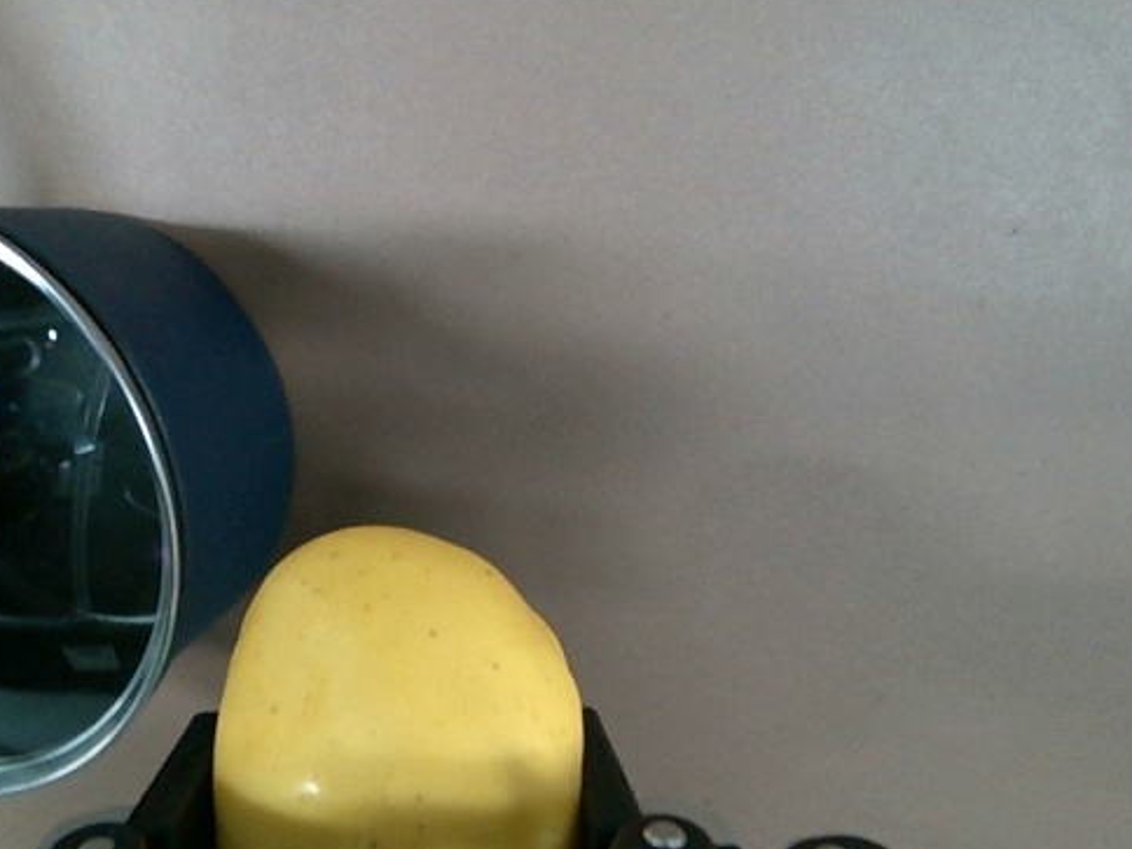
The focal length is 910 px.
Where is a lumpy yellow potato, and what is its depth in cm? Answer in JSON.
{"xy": [396, 756], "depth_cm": 11.4}
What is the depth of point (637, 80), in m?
0.25
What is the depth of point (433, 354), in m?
0.28
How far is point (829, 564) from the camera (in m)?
0.27
